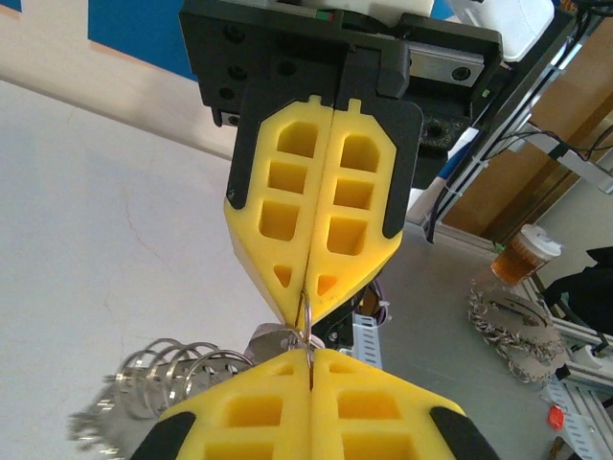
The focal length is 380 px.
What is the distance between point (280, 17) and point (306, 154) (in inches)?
1.63

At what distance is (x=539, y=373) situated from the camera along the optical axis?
0.650m

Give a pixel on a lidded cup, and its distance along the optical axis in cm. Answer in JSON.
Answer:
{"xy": [523, 259], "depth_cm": 81.6}

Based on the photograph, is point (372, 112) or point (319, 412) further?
point (372, 112)

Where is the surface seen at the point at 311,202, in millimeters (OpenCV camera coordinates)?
(1, -7, 105)

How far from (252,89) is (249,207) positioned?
0.110 feet

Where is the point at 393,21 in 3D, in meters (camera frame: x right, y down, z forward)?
(0.029, -0.071, 0.127)

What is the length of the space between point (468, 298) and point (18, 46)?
998 mm

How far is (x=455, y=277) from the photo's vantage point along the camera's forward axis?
2.640ft

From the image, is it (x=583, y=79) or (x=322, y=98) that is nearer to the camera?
(x=322, y=98)

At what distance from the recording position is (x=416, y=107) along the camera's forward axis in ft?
0.352

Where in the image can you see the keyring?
(308,320)

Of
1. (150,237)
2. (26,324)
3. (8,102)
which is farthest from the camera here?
(8,102)

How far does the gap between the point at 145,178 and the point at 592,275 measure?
68.18 inches

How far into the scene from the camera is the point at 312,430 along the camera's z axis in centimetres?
6.0

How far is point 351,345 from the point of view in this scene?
0.560 metres

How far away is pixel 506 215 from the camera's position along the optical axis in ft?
3.737

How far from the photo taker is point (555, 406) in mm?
631

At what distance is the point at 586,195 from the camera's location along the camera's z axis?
7.377ft
